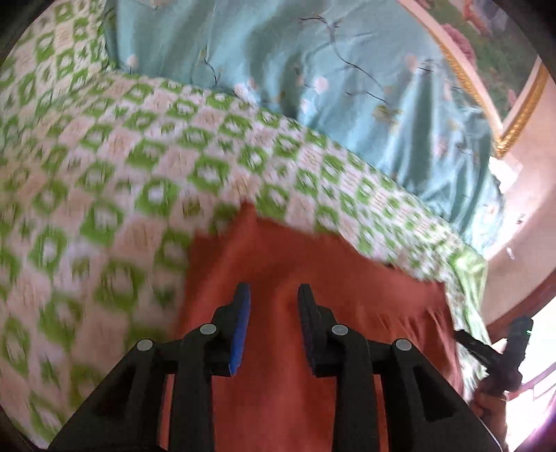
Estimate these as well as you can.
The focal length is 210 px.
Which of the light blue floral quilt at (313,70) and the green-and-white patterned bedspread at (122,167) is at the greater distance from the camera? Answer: Looks like the light blue floral quilt.
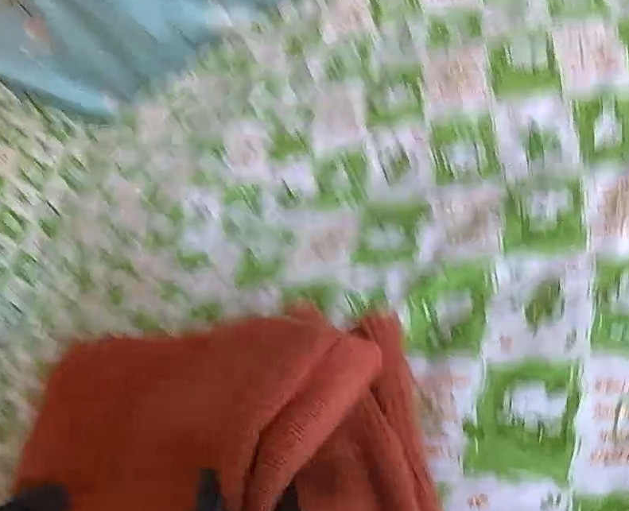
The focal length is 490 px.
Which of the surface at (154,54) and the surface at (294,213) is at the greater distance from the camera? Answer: Looks like the surface at (154,54).
